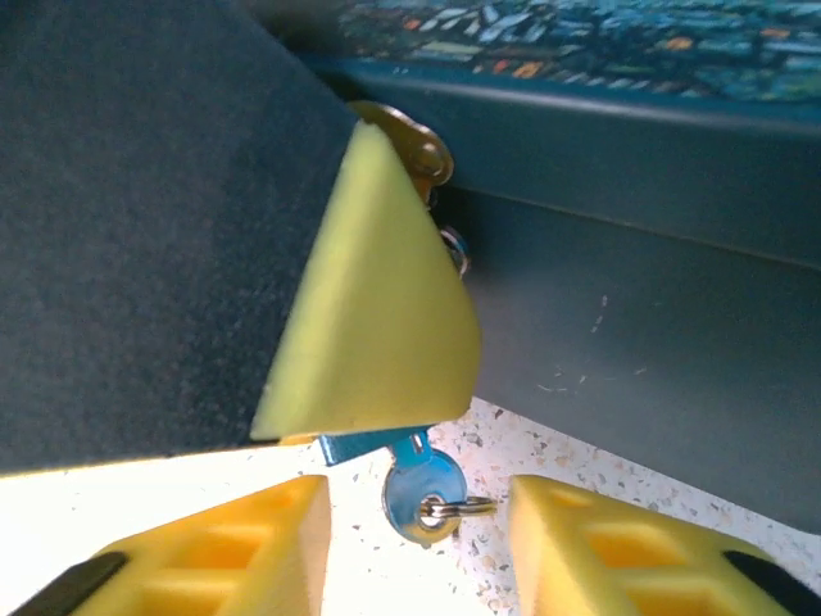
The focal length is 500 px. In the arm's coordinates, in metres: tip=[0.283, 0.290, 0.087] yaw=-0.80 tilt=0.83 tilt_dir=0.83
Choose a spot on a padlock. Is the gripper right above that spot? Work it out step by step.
Padlock: pixel (413, 141)
Where the gripper would land: (419, 499)
Gap right in the image: about 0.002 m
Gap up in the image: about 0.048 m
Image right, in the arm's axes = (cos(yaw), sin(yaw)) = (cos(-0.80), sin(-0.80)) = (0.697, -0.717)
Image up, in the arm's axes = (-sin(yaw), cos(yaw)) = (0.717, 0.697)
Move = gap right * image right + gap up * image up = 0.002 * (0.697, -0.717) + 0.048 * (0.717, 0.697) = (0.036, 0.032) m
Goal = tip + move = (0.283, 0.290) + (0.036, 0.032) = (0.319, 0.322) m
Distance to move = sqrt(0.036^2 + 0.032^2) = 0.048 m
Lined up (within 0.02 m)? 0.048 >= 0.02, so no
